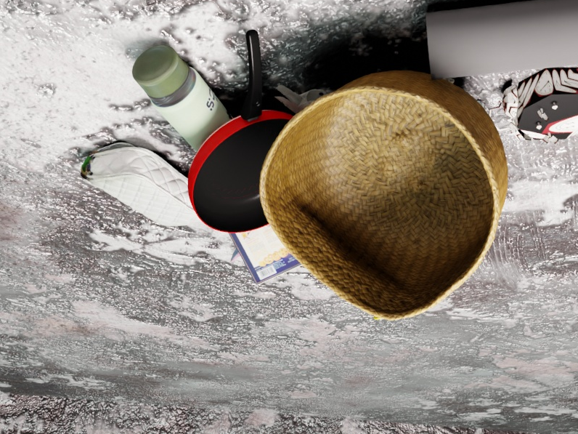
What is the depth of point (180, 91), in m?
0.914
